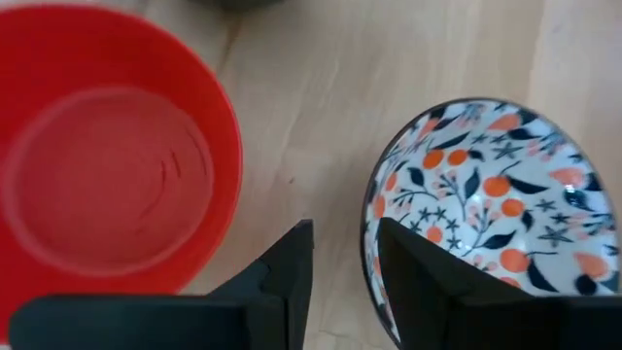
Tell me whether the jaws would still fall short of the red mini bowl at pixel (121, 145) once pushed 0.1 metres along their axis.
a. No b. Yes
a.

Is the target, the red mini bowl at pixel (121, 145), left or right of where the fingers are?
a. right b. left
b.

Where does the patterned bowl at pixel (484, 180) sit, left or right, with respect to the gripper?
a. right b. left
a.

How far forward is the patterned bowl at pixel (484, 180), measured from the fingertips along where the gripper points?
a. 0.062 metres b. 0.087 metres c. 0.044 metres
a.

